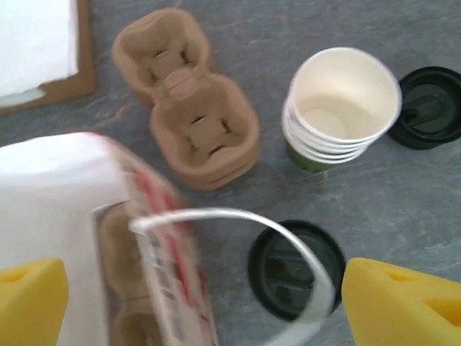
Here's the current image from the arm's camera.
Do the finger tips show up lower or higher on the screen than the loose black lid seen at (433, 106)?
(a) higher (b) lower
(b) lower
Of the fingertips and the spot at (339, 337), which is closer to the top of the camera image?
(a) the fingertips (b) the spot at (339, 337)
(a) the fingertips
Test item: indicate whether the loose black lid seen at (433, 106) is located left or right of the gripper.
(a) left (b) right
(b) right
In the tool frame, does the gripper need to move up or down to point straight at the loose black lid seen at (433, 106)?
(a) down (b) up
(a) down
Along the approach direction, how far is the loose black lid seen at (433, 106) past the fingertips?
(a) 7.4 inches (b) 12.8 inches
(b) 12.8 inches
